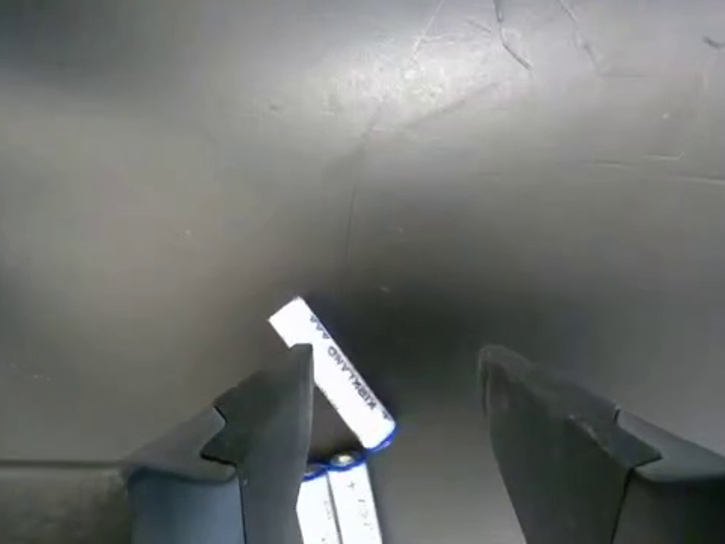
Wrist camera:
Find the depth of pixel <576, 234>. Give it in cm. Answer in JSON.
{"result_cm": 11.9}

the camera and pixel <150, 310> more than 19 cm apart? Answer in JSON.
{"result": false}

Where along the depth axis is pixel <172, 301>, counting from the camera (cm)? Answer in JSON.
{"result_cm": 13.5}

